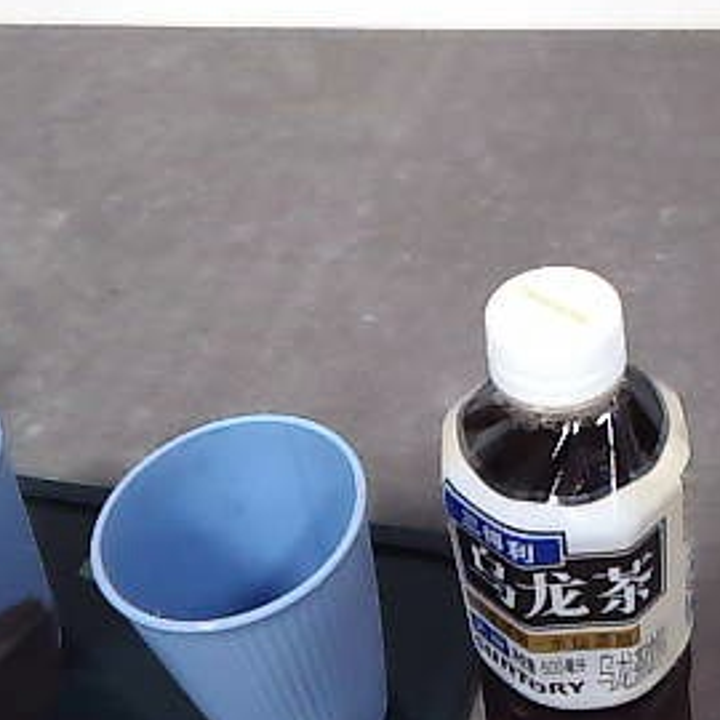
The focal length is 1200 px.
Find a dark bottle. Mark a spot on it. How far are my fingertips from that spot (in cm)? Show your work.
Where the fingertips would meet: pixel (473, 633), depth ≈ 12.3 cm
Dark bottle: pixel (574, 593), depth ≈ 28.1 cm
Ahead = object depth − fingertip depth = 28.1 − 12.3 = 15.8 cm
Right of the fingertips ≈ 2.5 cm
Down from the fingertips ≈ 2.8 cm
Total distance = √(ahead² + right² + down²) = √(15.8² + 2.5² + 2.8²) = 16.2 cm
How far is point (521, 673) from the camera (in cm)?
30.9
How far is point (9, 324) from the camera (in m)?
0.62
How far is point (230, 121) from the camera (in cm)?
74.5
